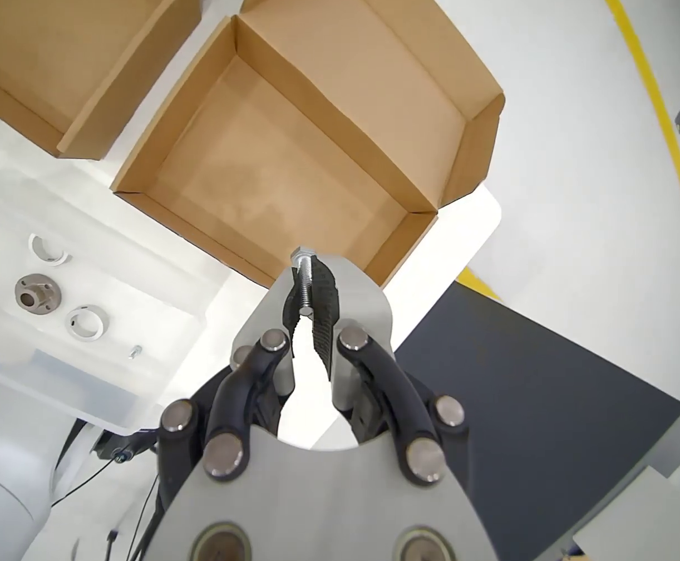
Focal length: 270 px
<question>Which is nearer to us in this shot, the metal bolt near x=304, y=282 or point x=201, y=279? Reply in plain English.</question>
<answer>The metal bolt near x=304, y=282 is in front.</answer>
<question>What distance separates point x=51, y=532 from the camera? Reply in plain English.</question>
<answer>Estimated at 47.5 inches.</answer>
<question>does point x=515, y=381 exceed 70 inches in distance from the camera
(yes/no)</question>
<answer>no</answer>
<question>Which is farther from the spot the photo was taken from, point x=429, y=342 or point x=290, y=64? Reply in plain English.</question>
<answer>Looks like point x=429, y=342.</answer>
<question>please estimate depth for point x=228, y=112
Reply in plain English.</question>
<answer>12.3 inches, roughly.</answer>
<question>Give me the direct distance from the metal bolt near x=304, y=282 to point x=228, y=112. Reply in plain English.</question>
<answer>About 12.0 inches, straight-line.</answer>
<question>How far from point x=290, y=64 is point x=201, y=279? Reply in plain English.</question>
<answer>roughly 11.2 inches</answer>
